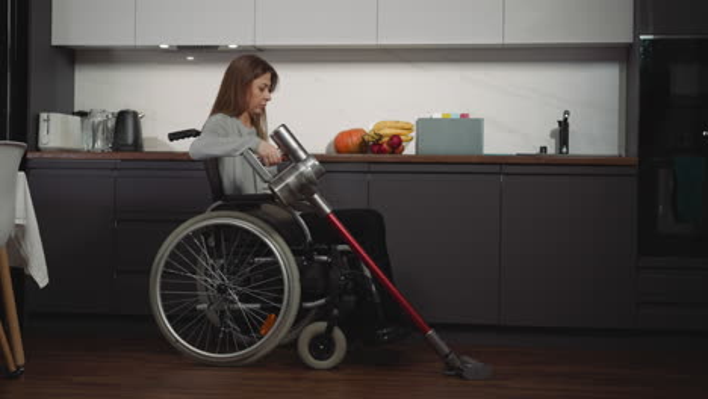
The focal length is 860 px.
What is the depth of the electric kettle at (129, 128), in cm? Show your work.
Edge pixels: (127, 109), (127, 151)
Real size ≈ 19.7 cm
Apparent size = 151 − 109 = 42 px
Distance from the camera = focal length × real size / apparent size = 860 × 19.7 / 42 = 403.4 cm
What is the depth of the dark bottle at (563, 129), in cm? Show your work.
Edge pixels: (564, 110), (563, 154)
Real size ≈ 19.9 cm
Apparent size = √((564 − 563)² + (154 − 110)²) = 44 px
Distance from the camera = focal length × real size / apparent size = 860 × 19.9 / 44 = 389.0 cm
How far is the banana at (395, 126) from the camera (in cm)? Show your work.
Edge pixels: (373, 125), (413, 125)
Real size ≈ 18.4 cm
Apparent size = 413 − 373 = 40 px
Distance from the camera = focal length × real size / apparent size = 860 × 18.4 / 40 = 395.6 cm
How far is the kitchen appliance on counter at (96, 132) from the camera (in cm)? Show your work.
Edge pixels: (94, 109), (94, 150)
Real size ≈ 19.9 cm
Apparent size = 150 − 109 = 41 px
Distance from the camera = focal length × real size / apparent size = 860 × 19.9 / 41 = 417.4 cm
